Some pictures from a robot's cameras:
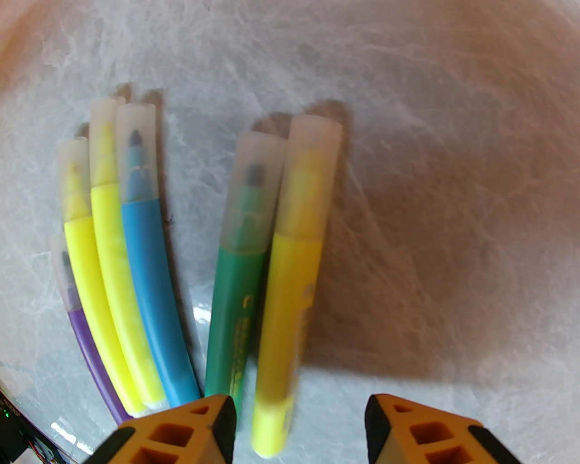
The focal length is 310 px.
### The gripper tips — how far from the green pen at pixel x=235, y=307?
4 cm

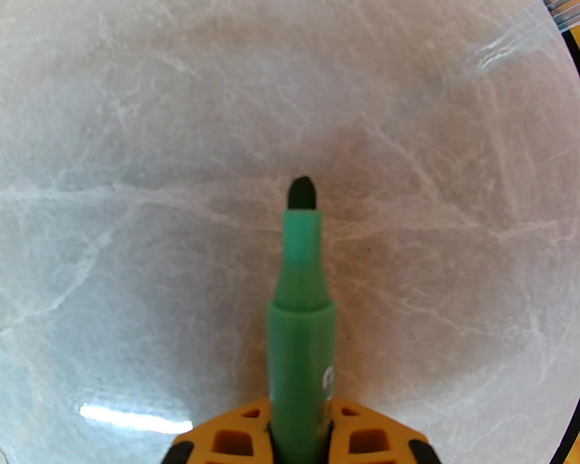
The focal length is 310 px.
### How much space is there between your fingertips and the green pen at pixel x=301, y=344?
4 cm

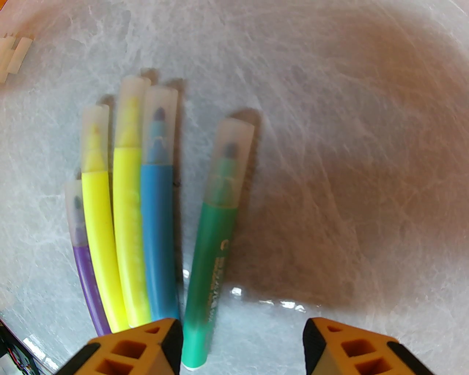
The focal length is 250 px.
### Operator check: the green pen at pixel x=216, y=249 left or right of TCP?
left

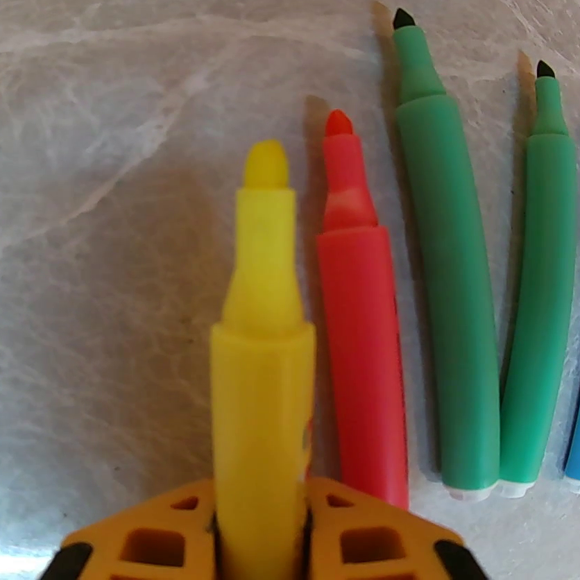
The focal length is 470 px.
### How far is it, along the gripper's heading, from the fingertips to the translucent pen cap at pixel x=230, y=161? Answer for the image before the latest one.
4 cm

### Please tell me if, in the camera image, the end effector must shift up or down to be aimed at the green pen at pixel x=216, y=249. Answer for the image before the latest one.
up

